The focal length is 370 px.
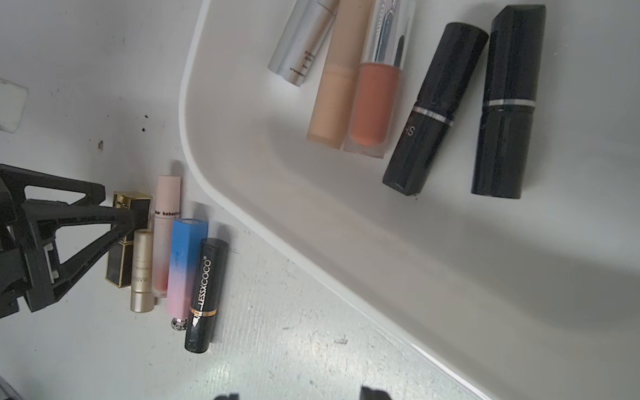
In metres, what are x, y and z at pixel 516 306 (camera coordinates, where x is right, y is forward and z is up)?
(0.088, 0.182, -0.045)

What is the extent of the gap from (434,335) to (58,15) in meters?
0.453

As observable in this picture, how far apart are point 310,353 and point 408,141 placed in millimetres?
136

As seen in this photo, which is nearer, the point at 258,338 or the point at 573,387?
the point at 573,387

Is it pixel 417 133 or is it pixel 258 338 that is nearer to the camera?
pixel 417 133

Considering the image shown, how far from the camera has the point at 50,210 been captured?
9.39 inches

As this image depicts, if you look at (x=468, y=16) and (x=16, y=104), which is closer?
(x=468, y=16)

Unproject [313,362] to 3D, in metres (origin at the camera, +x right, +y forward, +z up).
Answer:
(-0.005, 0.233, -0.095)

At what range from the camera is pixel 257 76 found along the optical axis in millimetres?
221

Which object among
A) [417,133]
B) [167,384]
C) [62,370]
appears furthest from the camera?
[62,370]

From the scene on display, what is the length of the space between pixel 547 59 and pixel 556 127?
2.8 centimetres

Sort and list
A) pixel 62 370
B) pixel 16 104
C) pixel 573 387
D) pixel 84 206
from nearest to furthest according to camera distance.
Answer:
1. pixel 573 387
2. pixel 16 104
3. pixel 84 206
4. pixel 62 370

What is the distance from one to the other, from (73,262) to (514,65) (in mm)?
302

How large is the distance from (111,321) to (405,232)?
28.7 cm

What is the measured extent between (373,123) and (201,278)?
0.156 m

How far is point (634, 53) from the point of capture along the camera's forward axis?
162 mm

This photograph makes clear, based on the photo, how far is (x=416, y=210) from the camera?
0.660 feet

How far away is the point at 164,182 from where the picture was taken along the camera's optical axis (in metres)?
0.277

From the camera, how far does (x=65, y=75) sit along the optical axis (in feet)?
1.171

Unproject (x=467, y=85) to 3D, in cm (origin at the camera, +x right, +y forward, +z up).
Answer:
(6.5, 17.6, 4.9)

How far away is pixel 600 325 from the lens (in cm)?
16.8

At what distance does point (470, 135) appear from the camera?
18.9 cm

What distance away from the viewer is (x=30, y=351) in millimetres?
402
